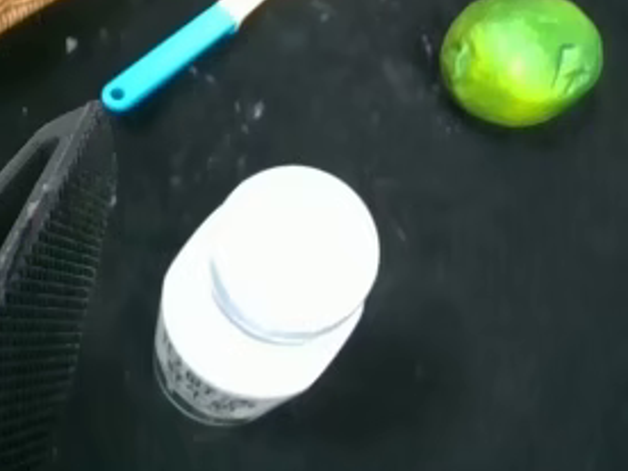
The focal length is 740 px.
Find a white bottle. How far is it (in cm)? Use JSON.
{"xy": [276, 267], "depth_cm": 16.6}
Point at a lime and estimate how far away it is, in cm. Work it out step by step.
Position in the image: (524, 42)
Opposite edges: (467, 109), (573, 3)
Size in the image = √((573 − 467)² + (109 − 3)²) = 150 px
Real size ≈ 7.0 cm
Depth = focal length × real size ÷ size in the image = 740 × 7.0 ÷ 150 = 34.5 cm
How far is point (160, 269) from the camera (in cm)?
30.4
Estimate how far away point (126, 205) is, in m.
0.313
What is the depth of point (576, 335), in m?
0.337
